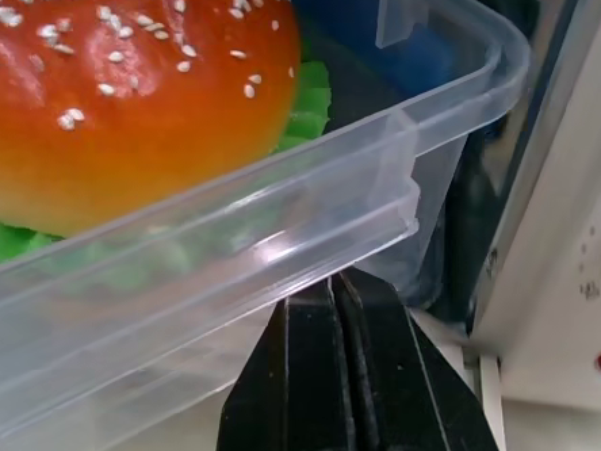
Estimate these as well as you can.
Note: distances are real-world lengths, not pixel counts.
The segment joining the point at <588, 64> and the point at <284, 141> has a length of 6.7 centimeters.
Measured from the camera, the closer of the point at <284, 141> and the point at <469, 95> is the point at <469, 95>.
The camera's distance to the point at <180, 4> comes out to 10.9 centimeters.
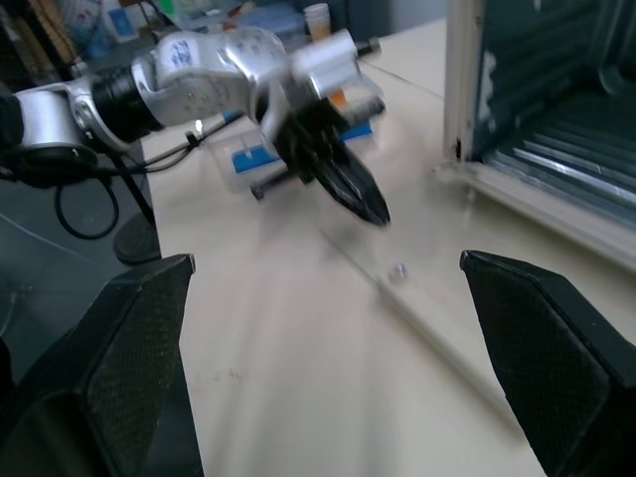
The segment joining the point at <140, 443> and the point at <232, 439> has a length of 17.8 centimeters.
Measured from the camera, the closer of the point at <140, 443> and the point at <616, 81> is the point at <140, 443>.
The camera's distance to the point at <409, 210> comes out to 34.6 centimeters.
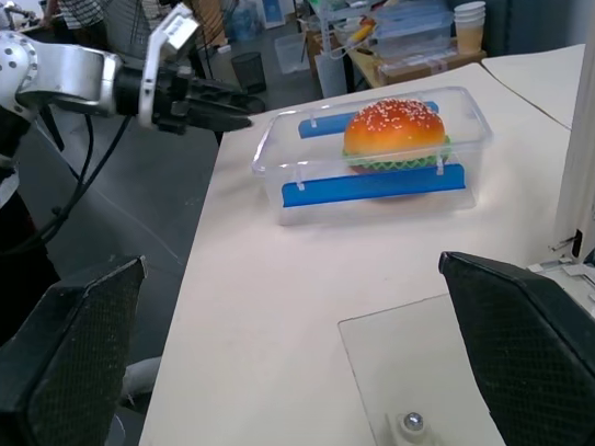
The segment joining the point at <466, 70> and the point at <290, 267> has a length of 42.6 centimeters.
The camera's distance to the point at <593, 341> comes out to 6.3 centimeters.
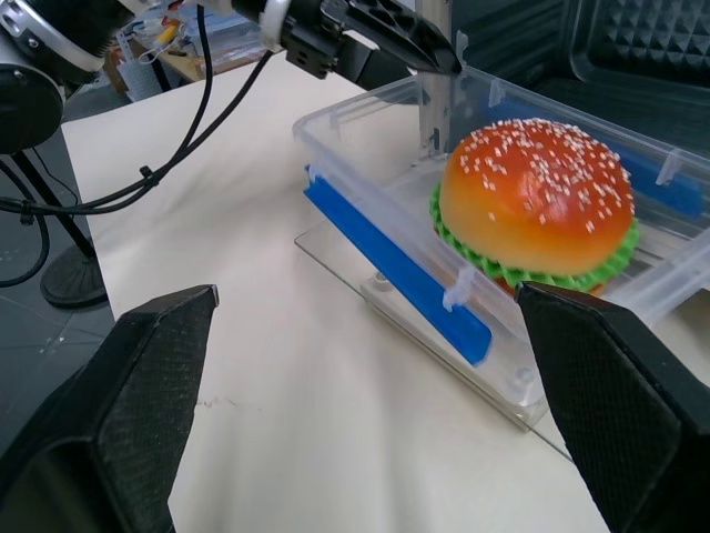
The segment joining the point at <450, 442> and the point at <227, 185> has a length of 30.2 centimeters.
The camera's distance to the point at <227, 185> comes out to 41.1 centimeters.
